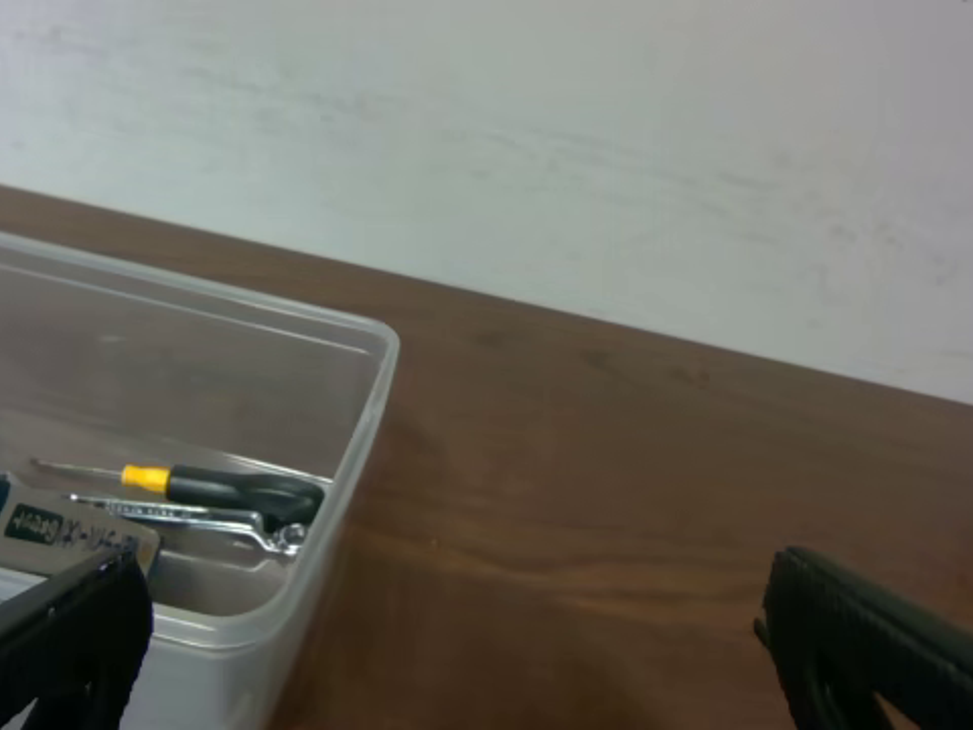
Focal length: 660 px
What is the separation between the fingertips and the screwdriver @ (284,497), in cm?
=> Around 24.3 centimeters.
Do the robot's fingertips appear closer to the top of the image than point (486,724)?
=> Yes.
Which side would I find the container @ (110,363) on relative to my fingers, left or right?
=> Left.
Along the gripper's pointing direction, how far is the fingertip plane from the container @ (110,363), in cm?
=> Around 24.2 centimeters.
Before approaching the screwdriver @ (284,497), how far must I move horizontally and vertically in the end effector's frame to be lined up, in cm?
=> 8.0 centimeters to the left, 12.4 centimeters down.
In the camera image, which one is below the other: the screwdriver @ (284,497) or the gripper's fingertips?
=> The gripper's fingertips.
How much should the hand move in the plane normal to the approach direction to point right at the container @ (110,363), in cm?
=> 17.8 centimeters to the left, 7.4 centimeters down.
